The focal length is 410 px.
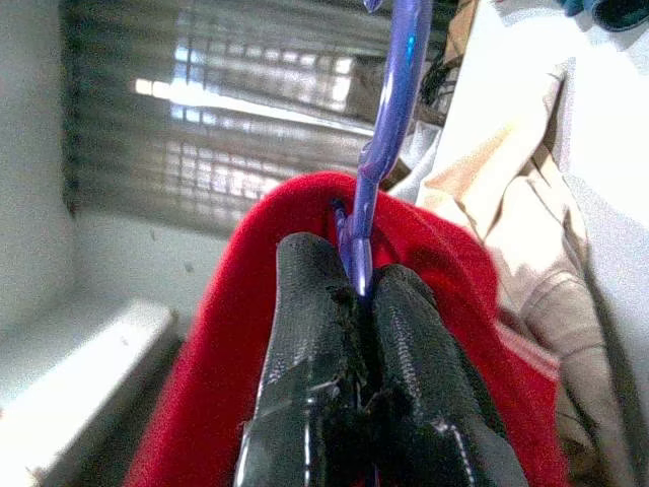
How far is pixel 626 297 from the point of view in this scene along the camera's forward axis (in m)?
0.200

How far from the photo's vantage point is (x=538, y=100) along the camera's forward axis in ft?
0.963

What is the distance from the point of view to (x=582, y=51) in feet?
0.917

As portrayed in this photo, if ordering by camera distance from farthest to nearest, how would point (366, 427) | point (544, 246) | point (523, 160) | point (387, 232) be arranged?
1. point (523, 160)
2. point (544, 246)
3. point (387, 232)
4. point (366, 427)

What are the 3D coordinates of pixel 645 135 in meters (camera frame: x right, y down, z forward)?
(0.164, -0.054, 0.209)

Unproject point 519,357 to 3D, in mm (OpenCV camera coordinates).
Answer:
(93, 56, 195)

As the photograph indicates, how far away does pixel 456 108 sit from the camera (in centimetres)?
58.8

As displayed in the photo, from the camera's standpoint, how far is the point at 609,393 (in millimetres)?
183

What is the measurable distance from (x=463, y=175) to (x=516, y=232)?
0.288ft

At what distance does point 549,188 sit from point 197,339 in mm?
251

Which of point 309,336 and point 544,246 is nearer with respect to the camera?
point 309,336

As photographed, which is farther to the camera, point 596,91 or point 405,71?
point 596,91

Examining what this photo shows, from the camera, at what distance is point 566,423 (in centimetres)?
18.8

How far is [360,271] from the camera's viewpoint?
89mm

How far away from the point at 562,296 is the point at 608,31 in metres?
0.176

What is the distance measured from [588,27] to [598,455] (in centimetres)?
26.5

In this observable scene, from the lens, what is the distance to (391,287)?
79 mm

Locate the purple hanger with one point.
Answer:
(389, 111)
